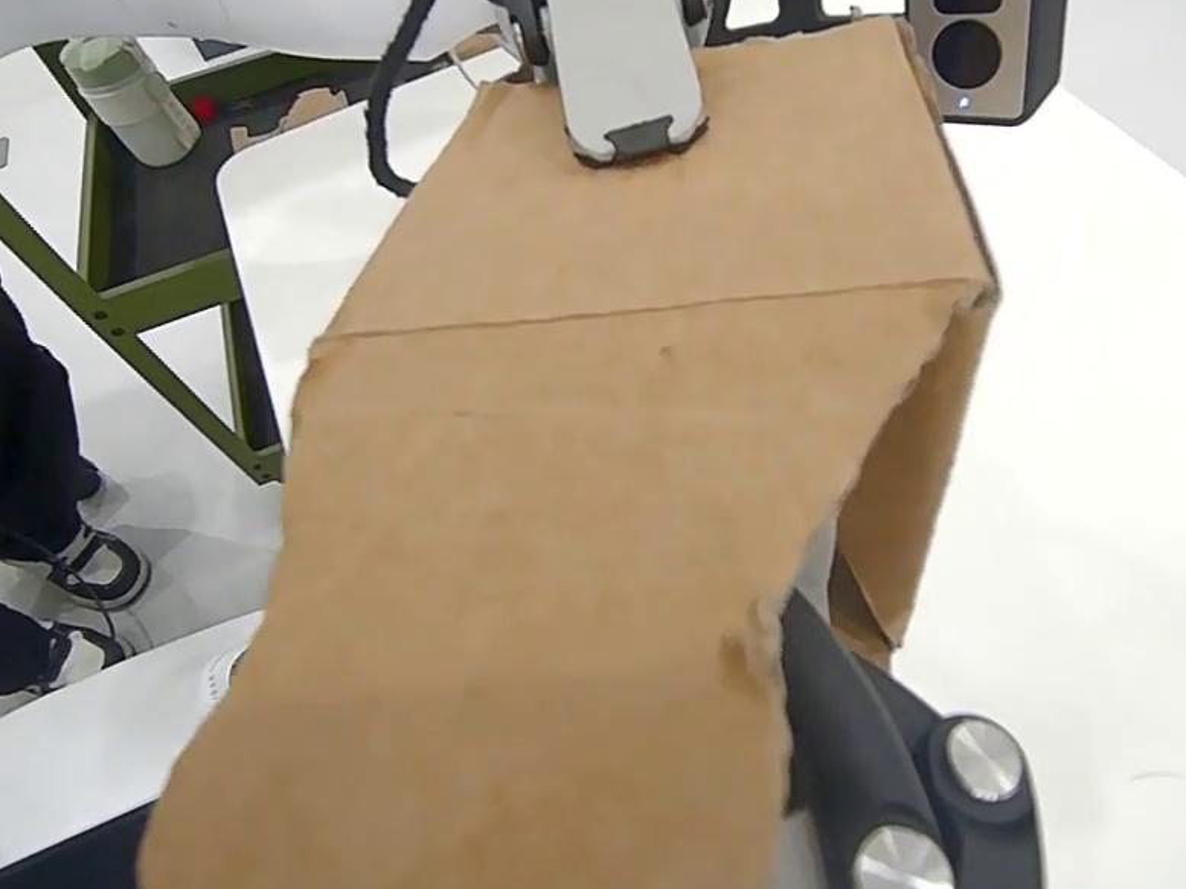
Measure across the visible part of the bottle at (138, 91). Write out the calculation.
Real size ≈ 7.6 cm
Edge pixels: (99, 120), (160, 75)
Apparent size = √((160 − 99)² + (120 − 75)²) = 76 px
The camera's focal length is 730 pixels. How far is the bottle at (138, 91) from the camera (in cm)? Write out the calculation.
Depth = focal length × real size / apparent size = 730 × 7.6 / 76 = 73.0 cm
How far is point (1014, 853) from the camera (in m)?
0.063
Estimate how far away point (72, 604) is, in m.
0.975
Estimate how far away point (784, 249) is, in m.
0.086
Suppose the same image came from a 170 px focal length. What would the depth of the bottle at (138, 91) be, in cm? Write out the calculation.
Depth = focal length × real size / apparent size = 170 × 7.6 / 76 = 17.0 cm
